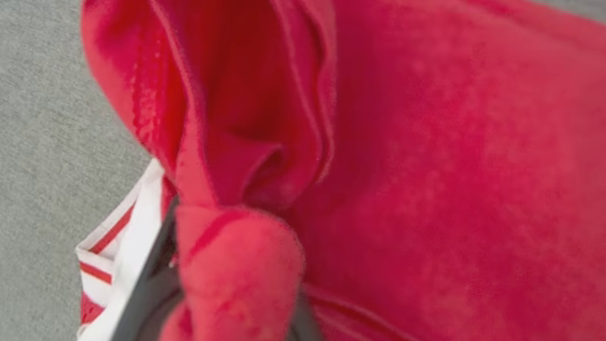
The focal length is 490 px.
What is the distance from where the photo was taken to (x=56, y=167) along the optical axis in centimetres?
20.5

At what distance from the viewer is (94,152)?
0.20 m

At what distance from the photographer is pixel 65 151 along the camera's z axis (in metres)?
0.20

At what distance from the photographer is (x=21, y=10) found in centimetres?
23.8

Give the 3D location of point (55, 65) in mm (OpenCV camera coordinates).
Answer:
(-117, -51, 217)

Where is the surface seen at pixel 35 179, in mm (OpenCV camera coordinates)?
(-125, 4, 211)

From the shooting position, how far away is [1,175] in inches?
8.82

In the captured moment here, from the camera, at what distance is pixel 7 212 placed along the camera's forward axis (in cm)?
21.9

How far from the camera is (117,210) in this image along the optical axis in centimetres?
18.0

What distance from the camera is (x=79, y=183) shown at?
19.7 cm

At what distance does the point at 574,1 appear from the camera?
13.2 cm

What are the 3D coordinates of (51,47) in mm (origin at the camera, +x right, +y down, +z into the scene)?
(-121, -60, 221)
